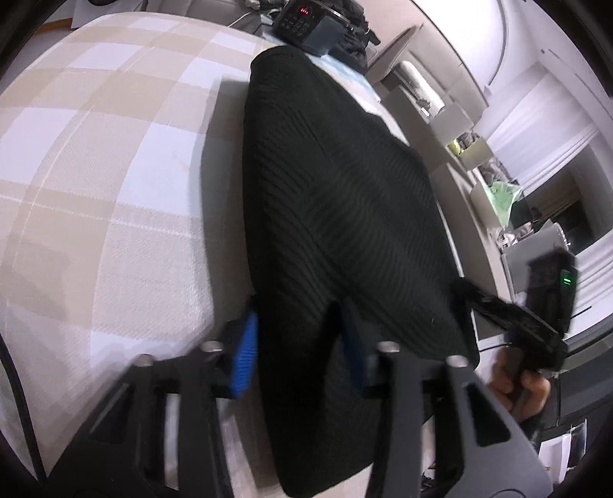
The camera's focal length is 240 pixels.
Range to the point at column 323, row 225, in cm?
13.2cm
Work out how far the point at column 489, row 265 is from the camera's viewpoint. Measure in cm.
35.3cm
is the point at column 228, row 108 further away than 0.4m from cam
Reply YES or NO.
NO
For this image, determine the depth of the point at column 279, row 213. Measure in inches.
4.8in
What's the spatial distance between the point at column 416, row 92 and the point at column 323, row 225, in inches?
104.4in
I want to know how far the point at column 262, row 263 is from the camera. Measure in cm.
11.7cm
